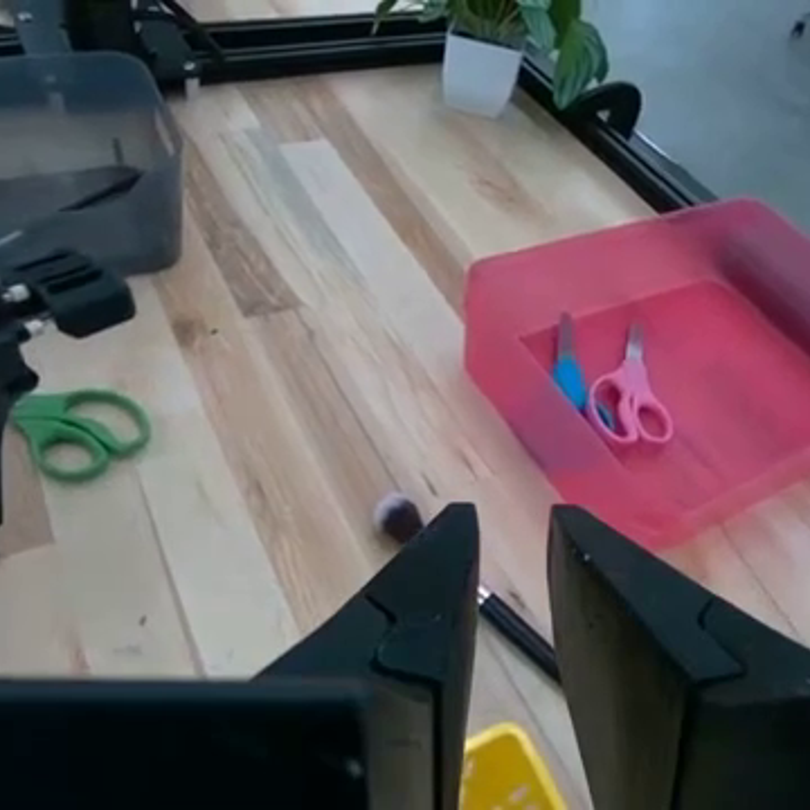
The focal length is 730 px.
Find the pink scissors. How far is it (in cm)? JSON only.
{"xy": [622, 394], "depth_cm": 45.4}
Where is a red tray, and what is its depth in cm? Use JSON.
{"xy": [793, 367], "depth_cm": 51.1}
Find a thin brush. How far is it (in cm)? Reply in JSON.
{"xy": [397, 514], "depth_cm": 36.7}
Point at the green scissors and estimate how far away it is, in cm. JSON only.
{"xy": [48, 419], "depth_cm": 38.2}
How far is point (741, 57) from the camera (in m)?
3.242
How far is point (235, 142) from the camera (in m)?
0.587
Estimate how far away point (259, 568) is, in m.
0.354
